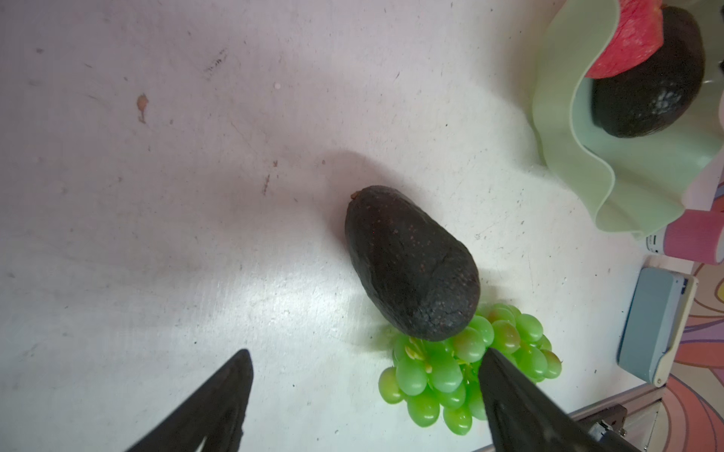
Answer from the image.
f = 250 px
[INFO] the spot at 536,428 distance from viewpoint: 0.061 m.
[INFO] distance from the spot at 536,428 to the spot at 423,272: 0.064 m.
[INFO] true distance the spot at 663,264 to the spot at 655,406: 0.317 m.
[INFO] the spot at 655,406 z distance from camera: 0.495 m.
